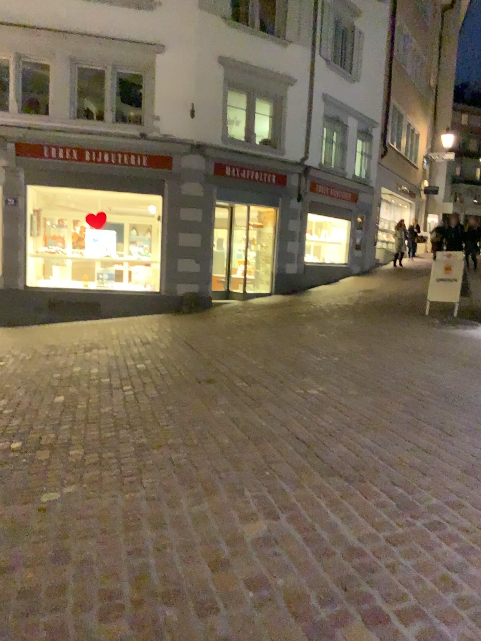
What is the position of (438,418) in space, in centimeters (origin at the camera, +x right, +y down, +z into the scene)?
(143, 75, 381)

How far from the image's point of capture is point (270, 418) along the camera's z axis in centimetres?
403

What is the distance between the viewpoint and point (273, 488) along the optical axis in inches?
111

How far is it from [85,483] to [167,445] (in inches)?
26.5

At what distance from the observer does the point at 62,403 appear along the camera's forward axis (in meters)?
4.85

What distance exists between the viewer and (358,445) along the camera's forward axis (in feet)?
11.0

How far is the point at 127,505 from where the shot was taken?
8.89 ft

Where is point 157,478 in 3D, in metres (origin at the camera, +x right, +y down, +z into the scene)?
(-0.47, 0.94, 3.03)

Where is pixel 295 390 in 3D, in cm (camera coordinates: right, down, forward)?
(50, 69, 477)

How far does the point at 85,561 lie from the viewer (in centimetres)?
224

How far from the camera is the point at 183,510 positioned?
2.62 metres

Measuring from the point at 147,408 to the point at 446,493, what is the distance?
8.57 ft

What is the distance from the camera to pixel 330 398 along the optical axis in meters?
4.48

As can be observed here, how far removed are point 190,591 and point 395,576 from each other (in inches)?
30.6

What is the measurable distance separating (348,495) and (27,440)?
2411 mm

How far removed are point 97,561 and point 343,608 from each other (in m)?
1.03

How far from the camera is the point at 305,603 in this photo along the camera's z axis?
74.4 inches
